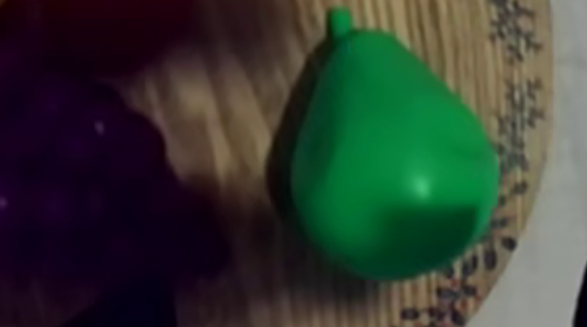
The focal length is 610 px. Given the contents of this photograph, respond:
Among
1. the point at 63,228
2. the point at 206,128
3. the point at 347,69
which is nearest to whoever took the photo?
the point at 63,228

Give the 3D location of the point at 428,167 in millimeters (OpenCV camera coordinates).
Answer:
(40, 1, 177)

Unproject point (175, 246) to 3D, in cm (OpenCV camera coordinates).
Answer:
(-3.9, 2.7, 19.8)

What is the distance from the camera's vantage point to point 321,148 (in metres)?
0.191

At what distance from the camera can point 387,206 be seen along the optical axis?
18.0 cm

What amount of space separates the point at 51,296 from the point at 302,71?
0.436ft

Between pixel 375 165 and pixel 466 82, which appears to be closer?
pixel 375 165

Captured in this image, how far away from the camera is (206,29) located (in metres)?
0.222

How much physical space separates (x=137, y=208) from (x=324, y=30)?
0.100m

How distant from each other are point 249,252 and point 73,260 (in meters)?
0.077

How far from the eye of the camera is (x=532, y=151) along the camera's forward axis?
0.791 feet

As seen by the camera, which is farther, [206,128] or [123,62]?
[206,128]

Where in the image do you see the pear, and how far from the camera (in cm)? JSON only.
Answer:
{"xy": [394, 167], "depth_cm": 17.8}

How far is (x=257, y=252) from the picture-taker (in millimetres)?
236

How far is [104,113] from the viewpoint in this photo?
0.178 metres

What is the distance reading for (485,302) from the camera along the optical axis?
26.5 cm

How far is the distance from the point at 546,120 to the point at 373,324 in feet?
0.369

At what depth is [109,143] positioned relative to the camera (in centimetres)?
17.7
